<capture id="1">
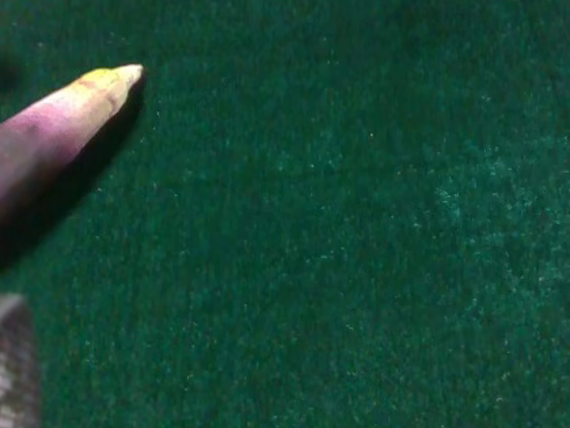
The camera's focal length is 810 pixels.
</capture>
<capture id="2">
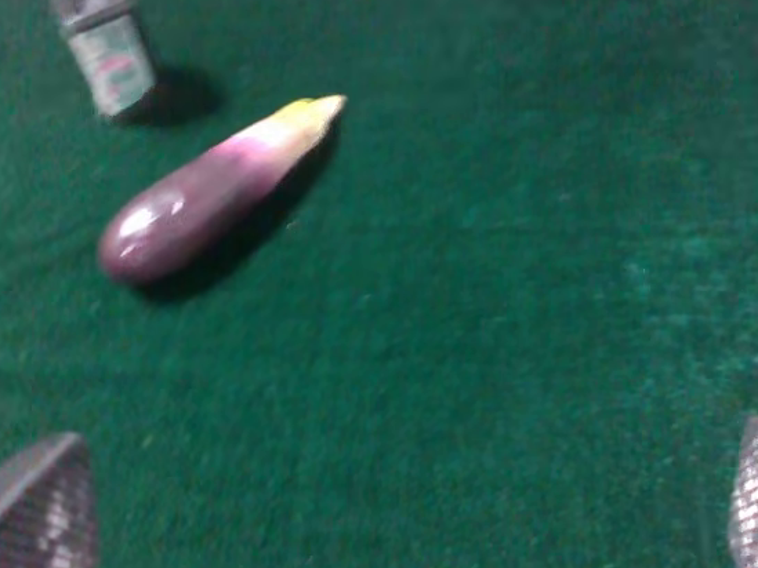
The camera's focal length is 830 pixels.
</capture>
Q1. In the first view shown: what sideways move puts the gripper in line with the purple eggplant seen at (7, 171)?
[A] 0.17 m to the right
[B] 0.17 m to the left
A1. [B]

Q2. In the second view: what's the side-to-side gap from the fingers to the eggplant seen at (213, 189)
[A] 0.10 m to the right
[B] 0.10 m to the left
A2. [B]

